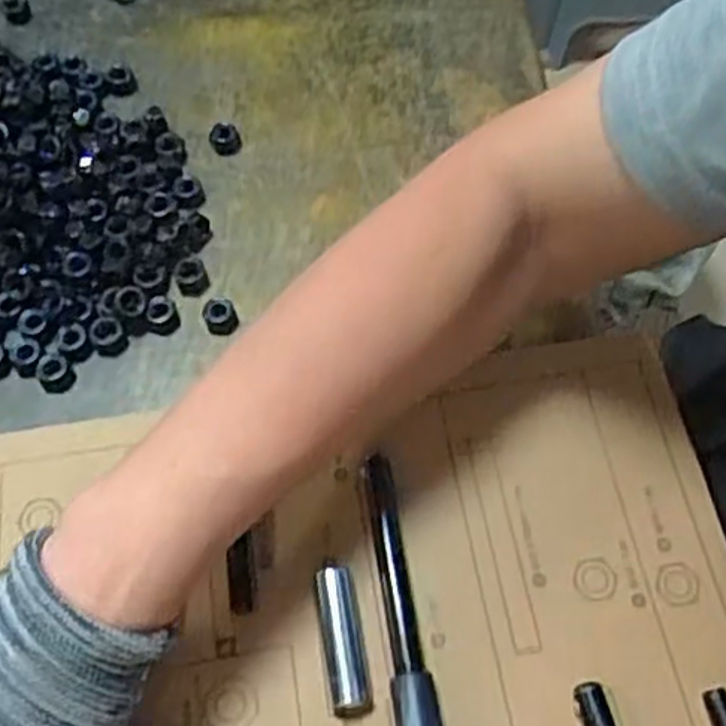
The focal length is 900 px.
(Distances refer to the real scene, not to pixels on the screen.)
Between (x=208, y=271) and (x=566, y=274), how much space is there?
0.198m

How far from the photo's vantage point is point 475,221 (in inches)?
12.63

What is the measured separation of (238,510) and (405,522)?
103 millimetres

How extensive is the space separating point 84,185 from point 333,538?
228mm

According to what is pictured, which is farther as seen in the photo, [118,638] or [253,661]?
[253,661]

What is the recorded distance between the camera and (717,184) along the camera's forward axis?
0.924ft

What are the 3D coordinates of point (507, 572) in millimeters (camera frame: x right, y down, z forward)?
(60, 86, 379)

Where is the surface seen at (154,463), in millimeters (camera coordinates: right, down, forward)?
(-70, 34, 311)

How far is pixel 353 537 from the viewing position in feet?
1.253

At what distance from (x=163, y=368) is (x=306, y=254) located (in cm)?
9.5

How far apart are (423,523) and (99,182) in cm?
24.5

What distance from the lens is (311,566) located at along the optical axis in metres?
0.380

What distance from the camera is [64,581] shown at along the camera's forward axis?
29.6 centimetres

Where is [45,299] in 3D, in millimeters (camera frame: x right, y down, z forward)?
(-154, -31, 440)

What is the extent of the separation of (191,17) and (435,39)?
0.499 ft

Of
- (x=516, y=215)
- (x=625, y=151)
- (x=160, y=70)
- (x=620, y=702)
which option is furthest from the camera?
(x=160, y=70)

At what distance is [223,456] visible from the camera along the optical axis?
0.998ft

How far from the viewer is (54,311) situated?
44.0 cm

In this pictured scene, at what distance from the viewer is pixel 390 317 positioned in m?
0.317

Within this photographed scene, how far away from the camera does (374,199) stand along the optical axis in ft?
1.600

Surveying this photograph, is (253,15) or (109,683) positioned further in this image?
(253,15)

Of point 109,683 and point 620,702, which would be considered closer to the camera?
point 109,683

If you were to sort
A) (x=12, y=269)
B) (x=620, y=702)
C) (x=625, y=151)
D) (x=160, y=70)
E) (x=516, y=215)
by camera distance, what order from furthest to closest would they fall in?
(x=160, y=70)
(x=12, y=269)
(x=620, y=702)
(x=516, y=215)
(x=625, y=151)
